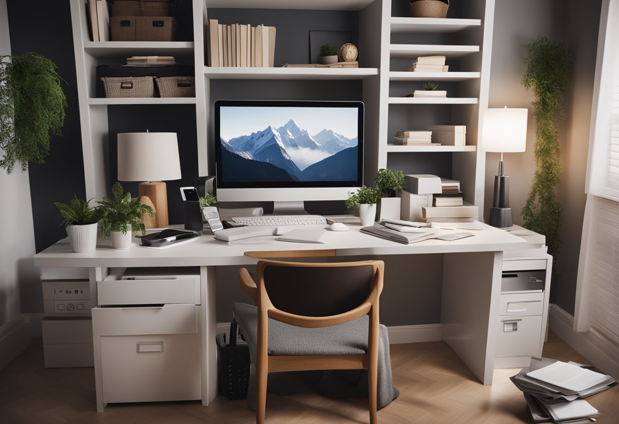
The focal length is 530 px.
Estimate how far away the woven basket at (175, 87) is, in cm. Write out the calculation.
Edges: (156, 87), (195, 87)
True size ~ 19.4 cm
Size in pixels = 195 - 156 = 39 px
Distance = focal length * true size / size in pixels = 530 * 19.4 / 39 = 263.6 cm
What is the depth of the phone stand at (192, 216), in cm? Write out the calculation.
Edges: (192, 201), (194, 231)
True size ~ 14.0 cm
Size in pixels = sqrt((194 - 192)**2 + (231 - 201)**2) = 30 px
Distance = focal length * true size / size in pixels = 530 * 14.0 / 30 = 247.3 cm
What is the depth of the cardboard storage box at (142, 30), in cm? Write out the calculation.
Edges: (109, 28), (175, 28)
True size ~ 32.8 cm
Size in pixels = 175 - 109 = 66 px
Distance = focal length * true size / size in pixels = 530 * 32.8 / 66 = 263.4 cm
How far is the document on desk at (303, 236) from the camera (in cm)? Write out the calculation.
Edges: (276, 239), (323, 242)
True size ~ 20.9 cm
Size in pixels = sqrt((323 - 276)**2 + (242 - 239)**2) = 47 px
Distance = focal length * true size / size in pixels = 530 * 20.9 / 47 = 235.7 cm
